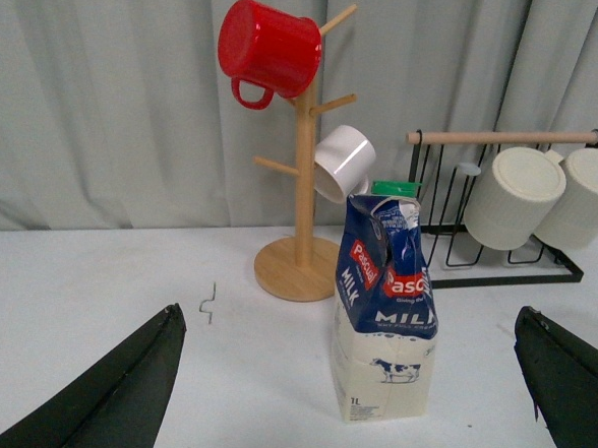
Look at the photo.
Operator: please estimate depth for the upright milk at column 383, row 308
Report lengths in millimetres. No need to be exact.
Robot: 283
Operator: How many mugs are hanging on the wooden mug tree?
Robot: There are two mugs hanging on it.
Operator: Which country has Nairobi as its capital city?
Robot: Kenya
Operator: Depth reading at the surface at column 356, row 273? Report lengths in millimetres. No need to be exact.
Robot: 305
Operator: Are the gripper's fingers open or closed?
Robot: Open
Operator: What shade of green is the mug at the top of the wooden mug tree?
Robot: It's red, not green
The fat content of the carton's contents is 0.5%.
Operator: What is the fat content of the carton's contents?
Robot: The fat content is 0.5%.
